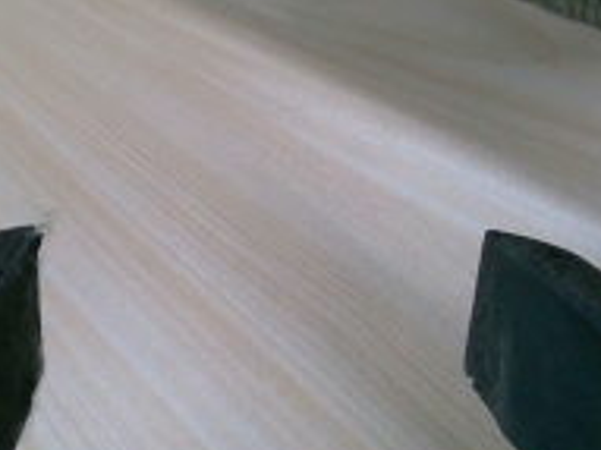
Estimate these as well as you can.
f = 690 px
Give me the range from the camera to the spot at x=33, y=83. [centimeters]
Approximately 24.6 cm.

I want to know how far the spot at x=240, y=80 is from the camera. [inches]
Approximately 8.4 in.

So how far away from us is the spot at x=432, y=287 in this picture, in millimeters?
I'd estimate 170 mm.

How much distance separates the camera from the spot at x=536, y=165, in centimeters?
The camera is 17.3 cm from the spot at x=536, y=165.

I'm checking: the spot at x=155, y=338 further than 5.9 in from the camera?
yes

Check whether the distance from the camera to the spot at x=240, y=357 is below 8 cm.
no

